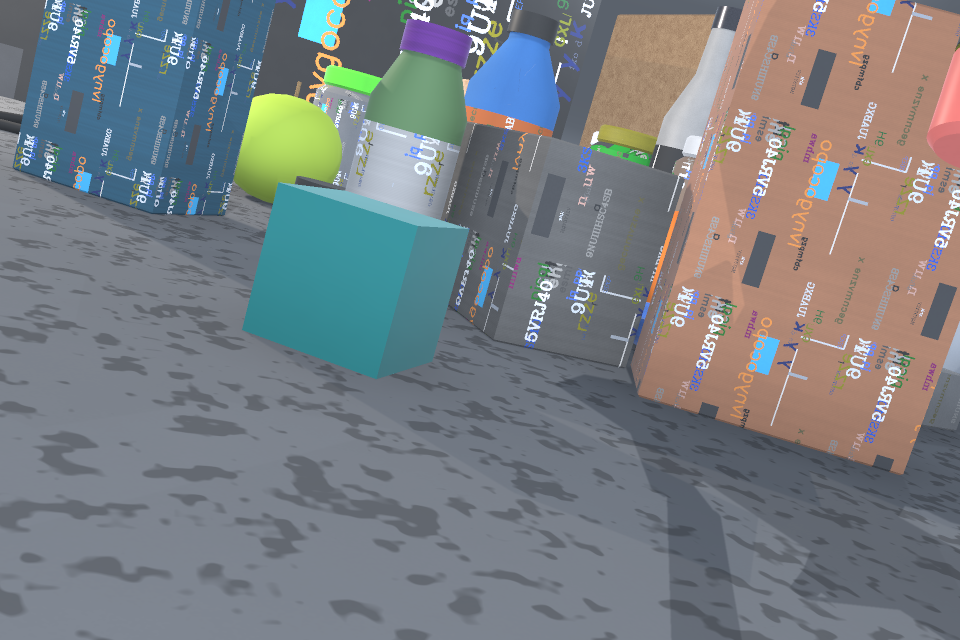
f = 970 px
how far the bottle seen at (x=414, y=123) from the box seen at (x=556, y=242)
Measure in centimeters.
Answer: 8.8 cm
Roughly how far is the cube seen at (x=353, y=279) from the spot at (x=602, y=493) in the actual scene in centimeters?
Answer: They're about 9.2 cm apart.
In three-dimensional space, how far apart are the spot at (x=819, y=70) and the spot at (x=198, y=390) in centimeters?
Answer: 23.1 cm or so.
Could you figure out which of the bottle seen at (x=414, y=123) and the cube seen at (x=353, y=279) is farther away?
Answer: The bottle is further.
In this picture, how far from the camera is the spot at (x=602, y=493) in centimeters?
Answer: Roughly 22.4 cm.
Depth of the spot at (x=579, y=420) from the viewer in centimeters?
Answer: About 28.8 cm from the camera.
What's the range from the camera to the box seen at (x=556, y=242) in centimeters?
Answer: Approximately 37.3 cm.
